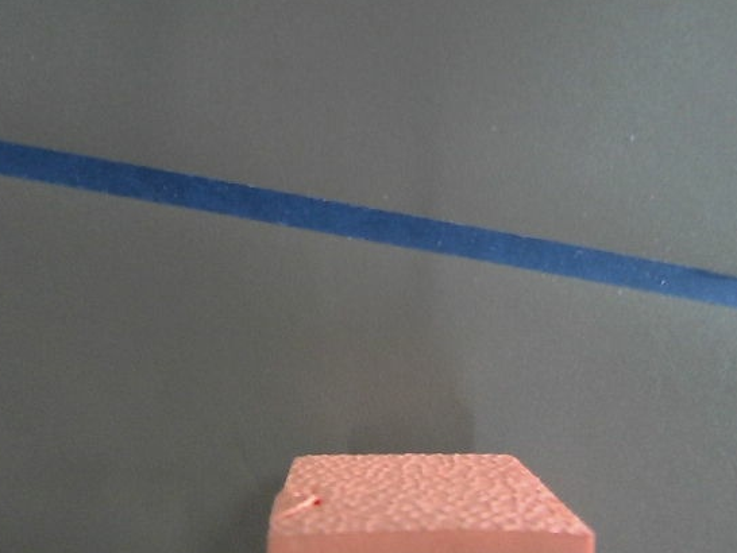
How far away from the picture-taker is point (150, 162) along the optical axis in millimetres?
187

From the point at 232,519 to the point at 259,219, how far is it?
88 mm

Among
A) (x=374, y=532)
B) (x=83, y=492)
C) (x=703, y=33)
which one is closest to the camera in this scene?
(x=374, y=532)

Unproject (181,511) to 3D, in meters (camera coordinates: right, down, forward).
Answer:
(-0.054, 0.068, 0.180)

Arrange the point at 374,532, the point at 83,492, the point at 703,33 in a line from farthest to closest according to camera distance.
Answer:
the point at 703,33 → the point at 83,492 → the point at 374,532

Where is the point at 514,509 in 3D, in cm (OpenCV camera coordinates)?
(2.8, 4.5, 12.0)

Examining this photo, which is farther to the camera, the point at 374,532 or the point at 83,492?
the point at 83,492

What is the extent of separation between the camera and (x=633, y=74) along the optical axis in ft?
0.645

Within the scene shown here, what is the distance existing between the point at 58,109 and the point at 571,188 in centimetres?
15.6

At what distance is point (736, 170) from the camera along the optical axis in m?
0.196

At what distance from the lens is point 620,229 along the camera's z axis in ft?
0.633

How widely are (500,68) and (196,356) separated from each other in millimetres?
127

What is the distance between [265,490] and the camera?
181 millimetres

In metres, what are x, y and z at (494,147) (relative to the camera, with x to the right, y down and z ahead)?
(0.039, -0.039, 0.193)

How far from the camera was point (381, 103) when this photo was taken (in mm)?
192

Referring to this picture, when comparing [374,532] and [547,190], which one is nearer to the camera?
[374,532]

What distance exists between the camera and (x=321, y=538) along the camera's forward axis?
0.111 metres

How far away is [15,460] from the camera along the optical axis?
0.584ft

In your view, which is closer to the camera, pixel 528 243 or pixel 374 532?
pixel 374 532

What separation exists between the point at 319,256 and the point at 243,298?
26mm

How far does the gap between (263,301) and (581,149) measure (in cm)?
10.8

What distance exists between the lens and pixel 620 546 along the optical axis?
0.610 feet
